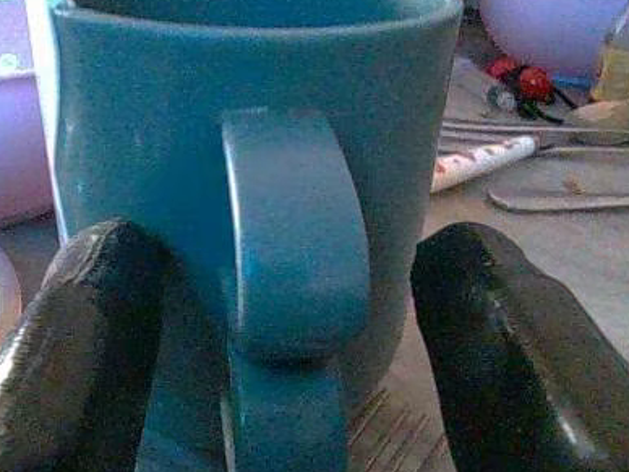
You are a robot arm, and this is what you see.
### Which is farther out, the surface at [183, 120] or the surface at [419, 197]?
The surface at [419, 197].

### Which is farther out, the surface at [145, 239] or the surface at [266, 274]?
The surface at [145, 239].

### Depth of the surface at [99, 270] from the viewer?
79 mm.

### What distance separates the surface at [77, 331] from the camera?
66 mm.

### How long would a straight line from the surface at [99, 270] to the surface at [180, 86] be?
26 mm.

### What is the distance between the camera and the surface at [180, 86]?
85 mm.

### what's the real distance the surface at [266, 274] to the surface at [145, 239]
29 mm.

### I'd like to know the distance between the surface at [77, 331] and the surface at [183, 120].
34 mm.

